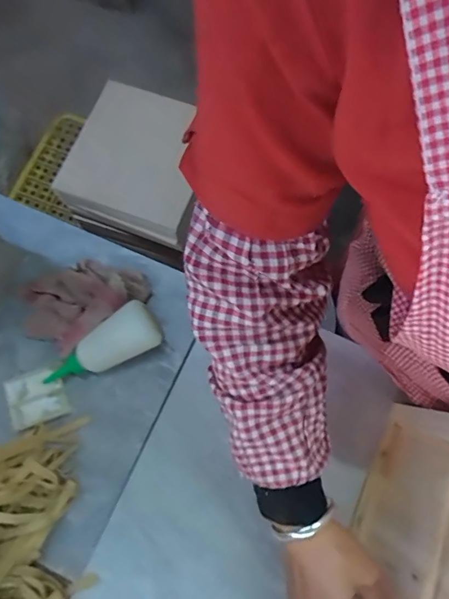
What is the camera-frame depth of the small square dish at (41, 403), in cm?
57.0
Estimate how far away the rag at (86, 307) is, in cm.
58.4
